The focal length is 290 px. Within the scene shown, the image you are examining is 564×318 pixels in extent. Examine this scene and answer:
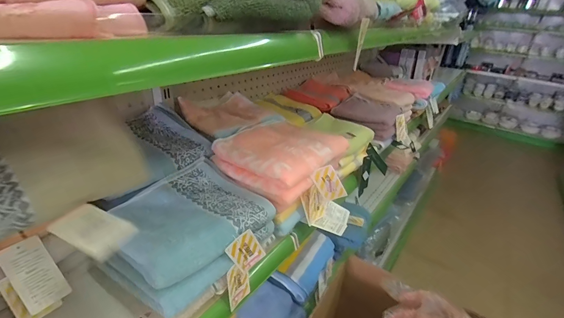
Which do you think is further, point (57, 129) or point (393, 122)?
point (393, 122)

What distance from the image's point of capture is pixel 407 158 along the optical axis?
1.41 metres

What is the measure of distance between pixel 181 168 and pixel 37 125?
0.680ft

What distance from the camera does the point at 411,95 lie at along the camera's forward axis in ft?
3.52

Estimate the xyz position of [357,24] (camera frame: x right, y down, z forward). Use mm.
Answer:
(103, -183, 390)

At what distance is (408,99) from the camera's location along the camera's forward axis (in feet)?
3.46

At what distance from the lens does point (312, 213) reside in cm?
49.7

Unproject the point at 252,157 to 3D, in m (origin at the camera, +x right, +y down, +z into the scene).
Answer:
(-0.046, -0.002, 0.456)

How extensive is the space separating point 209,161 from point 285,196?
0.493 feet

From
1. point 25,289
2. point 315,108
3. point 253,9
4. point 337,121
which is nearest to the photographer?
point 253,9

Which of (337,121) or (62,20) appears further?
(337,121)

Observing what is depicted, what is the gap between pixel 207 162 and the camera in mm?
484

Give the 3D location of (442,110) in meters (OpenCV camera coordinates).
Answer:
(1.339, -0.402, 2.393)

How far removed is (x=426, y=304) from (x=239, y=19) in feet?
1.16

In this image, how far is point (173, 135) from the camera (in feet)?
1.74

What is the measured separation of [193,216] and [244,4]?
255 millimetres

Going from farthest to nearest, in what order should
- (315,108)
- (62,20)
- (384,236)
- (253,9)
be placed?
(384,236), (315,108), (253,9), (62,20)

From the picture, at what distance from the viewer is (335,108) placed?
80.0 cm

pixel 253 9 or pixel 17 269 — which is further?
pixel 17 269

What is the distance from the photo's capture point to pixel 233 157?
0.46 meters

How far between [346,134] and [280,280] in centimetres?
37.8

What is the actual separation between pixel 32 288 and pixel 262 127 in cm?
39.3

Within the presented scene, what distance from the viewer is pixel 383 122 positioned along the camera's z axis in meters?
0.75
